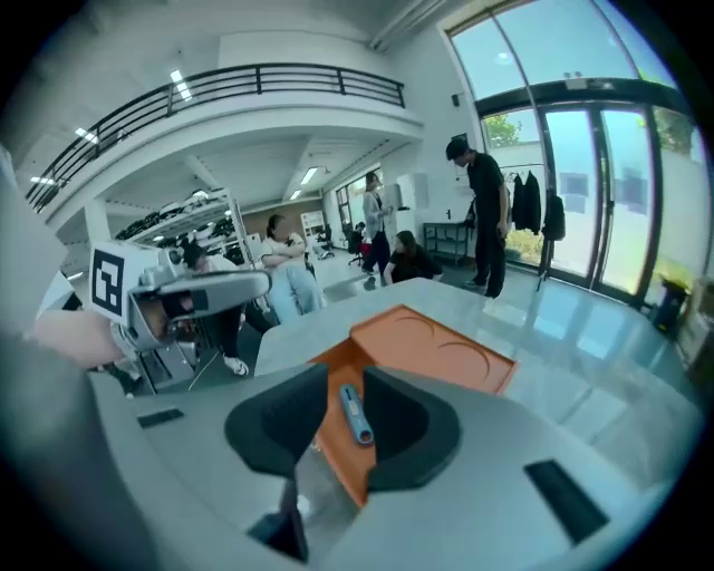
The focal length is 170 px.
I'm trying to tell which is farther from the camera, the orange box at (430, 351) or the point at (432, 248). point at (432, 248)
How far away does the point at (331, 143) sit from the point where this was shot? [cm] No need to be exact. 267
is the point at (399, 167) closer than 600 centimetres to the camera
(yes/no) yes
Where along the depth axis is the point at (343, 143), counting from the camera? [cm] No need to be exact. 275
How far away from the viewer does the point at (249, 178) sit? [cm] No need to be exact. 321
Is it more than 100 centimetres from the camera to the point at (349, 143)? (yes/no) yes
